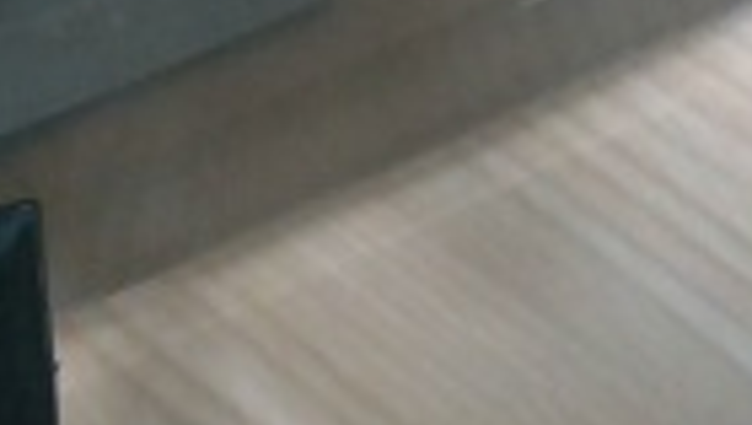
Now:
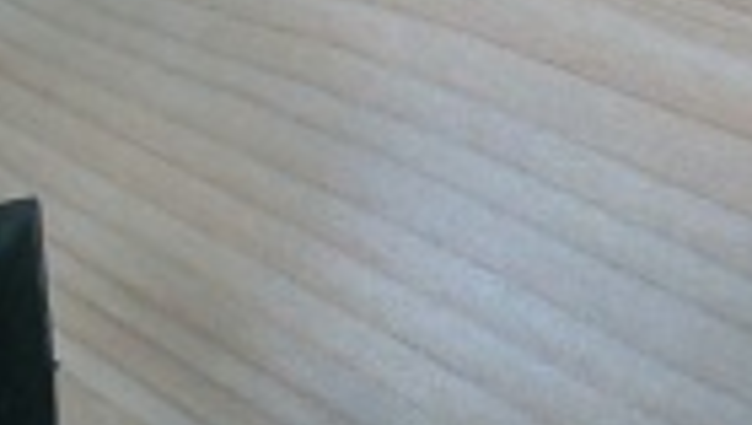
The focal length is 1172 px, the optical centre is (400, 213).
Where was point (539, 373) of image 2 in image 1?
out of view
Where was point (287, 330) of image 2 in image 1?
out of view
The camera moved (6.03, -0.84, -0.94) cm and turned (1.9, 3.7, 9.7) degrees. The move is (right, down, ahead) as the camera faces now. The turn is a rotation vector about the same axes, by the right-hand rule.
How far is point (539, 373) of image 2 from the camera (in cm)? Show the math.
Same point in image 1: out of view, so can't triangulate
Estimated depth ≈ 12.9 cm
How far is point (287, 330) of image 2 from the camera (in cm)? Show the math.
Same point in image 1: out of view, so can't triangulate
Estimated depth ≈ 13.5 cm
